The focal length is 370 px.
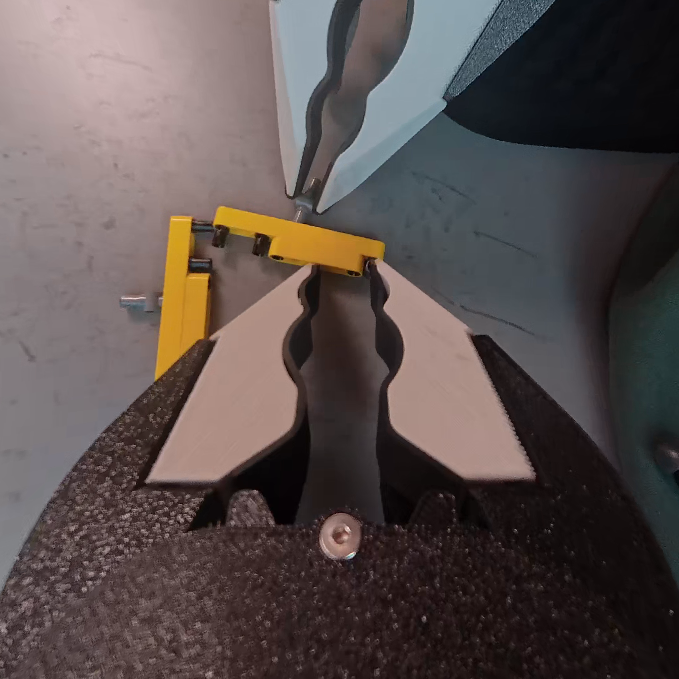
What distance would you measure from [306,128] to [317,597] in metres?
0.133

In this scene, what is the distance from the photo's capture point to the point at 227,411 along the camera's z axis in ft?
0.257

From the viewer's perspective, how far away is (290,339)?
97 millimetres

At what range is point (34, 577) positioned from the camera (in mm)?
56

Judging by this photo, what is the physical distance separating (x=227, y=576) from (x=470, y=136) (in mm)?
197

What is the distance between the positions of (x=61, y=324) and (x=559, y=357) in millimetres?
207

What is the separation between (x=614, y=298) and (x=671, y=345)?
35 mm

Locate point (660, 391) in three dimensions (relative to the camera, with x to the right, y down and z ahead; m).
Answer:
(0.123, 0.019, 0.139)

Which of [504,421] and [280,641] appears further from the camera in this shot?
[504,421]

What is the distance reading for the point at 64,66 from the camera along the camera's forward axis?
0.499ft

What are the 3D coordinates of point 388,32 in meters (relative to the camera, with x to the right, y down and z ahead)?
(0.026, -0.160, 0.173)

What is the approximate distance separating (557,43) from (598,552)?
21.5cm

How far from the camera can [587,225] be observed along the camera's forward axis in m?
0.173

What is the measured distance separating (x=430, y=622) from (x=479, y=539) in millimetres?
13

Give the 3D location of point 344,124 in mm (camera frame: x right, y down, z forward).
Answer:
(3, -104, 165)

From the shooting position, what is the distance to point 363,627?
0.047 m

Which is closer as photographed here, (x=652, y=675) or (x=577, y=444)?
(x=652, y=675)

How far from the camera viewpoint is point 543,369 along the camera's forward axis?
6.40 inches

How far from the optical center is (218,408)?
79 millimetres

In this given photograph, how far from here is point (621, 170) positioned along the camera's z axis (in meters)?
0.179

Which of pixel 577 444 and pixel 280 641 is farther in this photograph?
pixel 577 444
